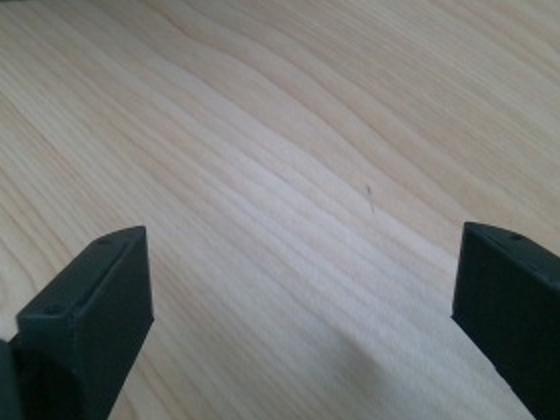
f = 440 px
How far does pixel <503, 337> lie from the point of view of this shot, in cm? 8.2 centimetres
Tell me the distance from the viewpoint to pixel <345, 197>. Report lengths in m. 0.149 metres
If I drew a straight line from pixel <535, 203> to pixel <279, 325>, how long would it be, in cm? 10.7 centimetres
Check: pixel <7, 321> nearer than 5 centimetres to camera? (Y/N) N
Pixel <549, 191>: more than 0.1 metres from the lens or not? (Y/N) Y
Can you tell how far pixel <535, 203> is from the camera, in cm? 16.2 centimetres
